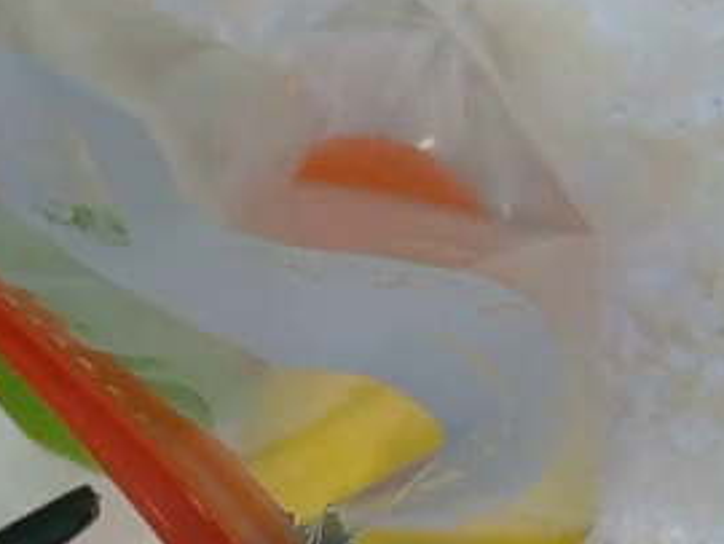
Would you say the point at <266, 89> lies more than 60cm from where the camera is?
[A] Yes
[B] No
B
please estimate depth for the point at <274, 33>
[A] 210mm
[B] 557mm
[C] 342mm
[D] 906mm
C
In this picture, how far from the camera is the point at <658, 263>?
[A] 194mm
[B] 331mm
B
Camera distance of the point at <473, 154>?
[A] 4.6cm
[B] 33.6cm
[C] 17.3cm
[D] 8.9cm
B
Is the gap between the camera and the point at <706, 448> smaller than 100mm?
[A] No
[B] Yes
A
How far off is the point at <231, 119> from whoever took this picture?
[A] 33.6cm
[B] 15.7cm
A
